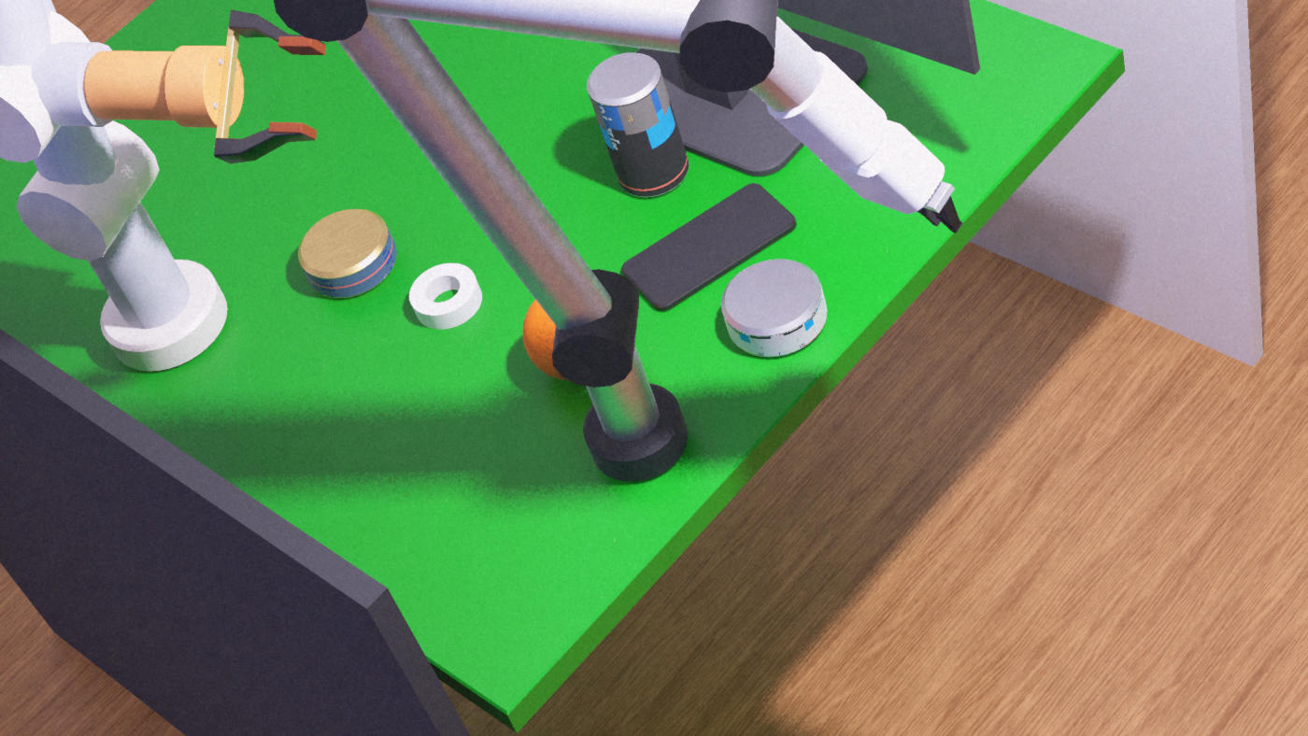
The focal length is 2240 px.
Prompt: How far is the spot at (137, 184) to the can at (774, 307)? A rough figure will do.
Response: I'd say 0.6 metres.

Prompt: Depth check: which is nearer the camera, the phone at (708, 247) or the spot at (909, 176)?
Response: The spot at (909, 176) is closest.

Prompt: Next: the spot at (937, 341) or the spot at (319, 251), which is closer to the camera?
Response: The spot at (319, 251) is nearer the lens.

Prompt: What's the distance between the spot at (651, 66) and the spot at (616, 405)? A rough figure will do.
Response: That's roughly 0.3 metres.

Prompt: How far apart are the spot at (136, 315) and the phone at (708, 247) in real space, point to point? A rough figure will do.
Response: Somewhere around 0.5 metres.

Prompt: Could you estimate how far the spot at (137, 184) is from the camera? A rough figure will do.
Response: The depth is 1.9 metres.

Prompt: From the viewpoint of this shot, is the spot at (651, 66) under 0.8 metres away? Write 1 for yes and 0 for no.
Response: 0

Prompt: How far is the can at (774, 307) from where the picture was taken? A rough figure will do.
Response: Roughly 1.8 metres from the viewpoint.

